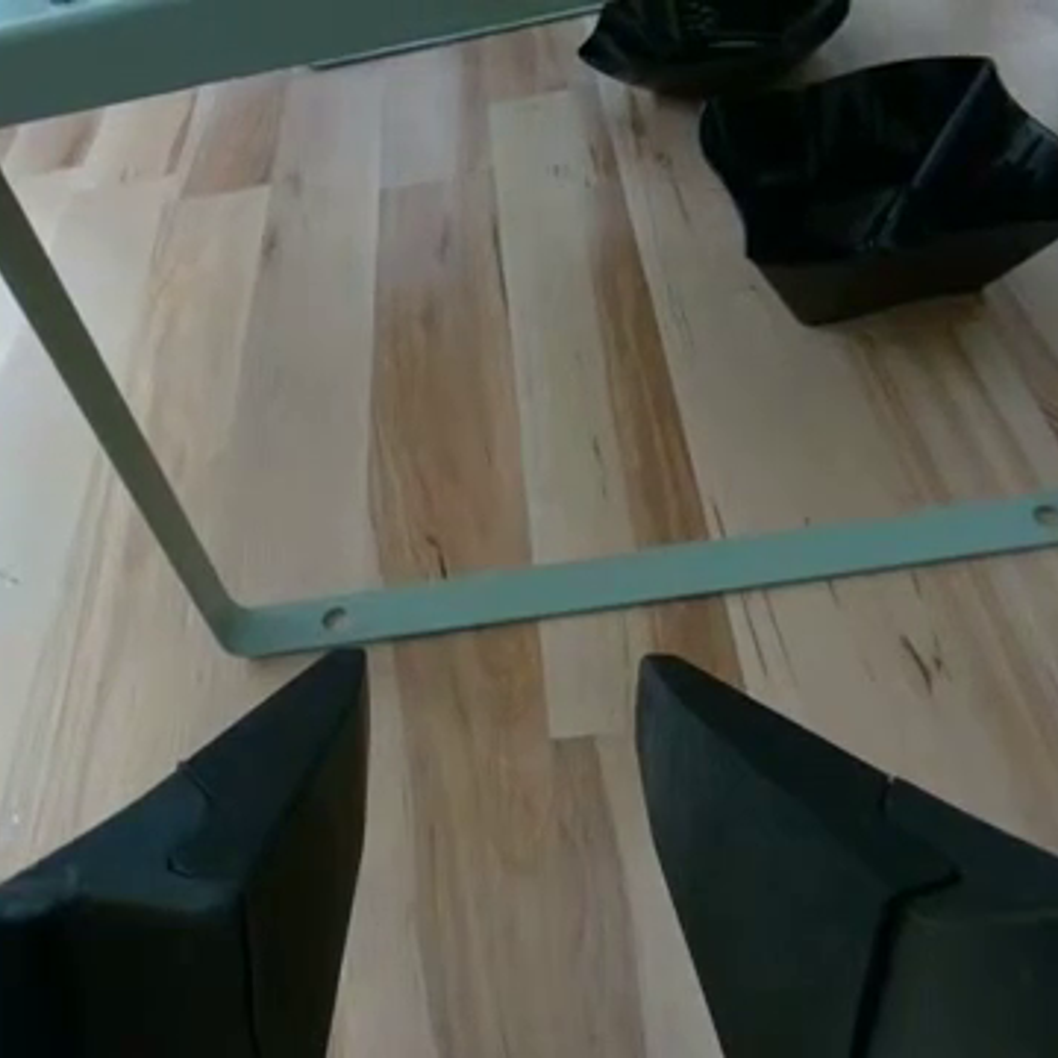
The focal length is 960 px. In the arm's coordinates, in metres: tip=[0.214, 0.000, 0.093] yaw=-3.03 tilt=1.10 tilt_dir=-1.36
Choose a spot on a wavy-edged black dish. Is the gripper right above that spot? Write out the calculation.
Wavy-edged black dish: at (906, 186)
Where the gripper would land: (589, 989)
Offset right in the image ≈ 0.126 m
Offset up in the image ≈ 0.220 m
Image right, in the arm's axes = (cos(yaw), sin(yaw)) = (cos(-3.03), sin(-3.03)) = (-0.994, -0.111)
Image up, in the arm's axes = (-sin(yaw), cos(yaw)) = (0.111, -0.994)
Move = offset right × image right + offset up × image up = 0.126 × (-0.994, -0.111) + 0.220 × (0.111, -0.994) = (-0.101, -0.233) m
New position = tip + move = (0.214, 0.000) + (-0.101, -0.233) = (0.113, -0.233) m
Length of the move = √((-0.101)² + (-0.233)²) = 0.254 m
Lined up (within 0.02 m)? 0.254 ≥ 0.02, so no
